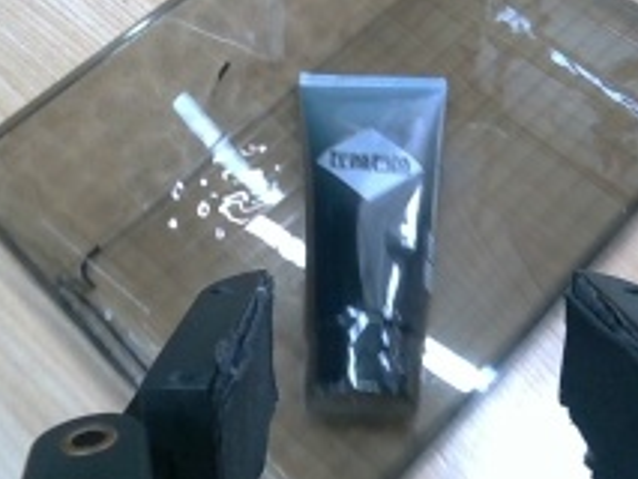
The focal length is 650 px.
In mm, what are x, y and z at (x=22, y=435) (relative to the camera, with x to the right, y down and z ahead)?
(-108, 72, 241)

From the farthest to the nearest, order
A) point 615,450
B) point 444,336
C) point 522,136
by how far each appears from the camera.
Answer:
point 522,136, point 444,336, point 615,450

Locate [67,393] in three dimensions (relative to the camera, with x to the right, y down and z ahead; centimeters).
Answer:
(-9.3, 5.8, 24.6)

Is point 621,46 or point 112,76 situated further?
point 621,46

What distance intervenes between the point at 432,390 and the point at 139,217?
136 mm

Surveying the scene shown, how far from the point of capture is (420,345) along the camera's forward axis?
211 mm

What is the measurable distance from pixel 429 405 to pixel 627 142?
0.14 m

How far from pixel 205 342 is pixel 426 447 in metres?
0.16

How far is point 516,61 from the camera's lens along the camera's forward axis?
28.1cm

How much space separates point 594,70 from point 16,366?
0.862 feet

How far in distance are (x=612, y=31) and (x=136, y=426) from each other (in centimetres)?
28.1

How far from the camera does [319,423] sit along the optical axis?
8.98 inches

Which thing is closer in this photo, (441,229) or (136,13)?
(441,229)

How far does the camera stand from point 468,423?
221 mm

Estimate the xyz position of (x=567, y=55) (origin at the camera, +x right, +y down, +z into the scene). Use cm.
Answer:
(10.8, -7.9, 27.9)

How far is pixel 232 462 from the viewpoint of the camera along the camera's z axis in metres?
0.07

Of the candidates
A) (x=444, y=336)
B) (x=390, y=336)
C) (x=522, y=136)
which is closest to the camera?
(x=390, y=336)

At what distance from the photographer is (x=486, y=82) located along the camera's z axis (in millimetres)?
279

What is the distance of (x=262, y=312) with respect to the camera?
91mm

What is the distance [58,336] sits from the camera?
0.840 feet

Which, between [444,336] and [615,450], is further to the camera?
[444,336]

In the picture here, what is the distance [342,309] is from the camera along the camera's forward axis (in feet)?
0.69

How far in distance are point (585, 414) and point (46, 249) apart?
208 mm
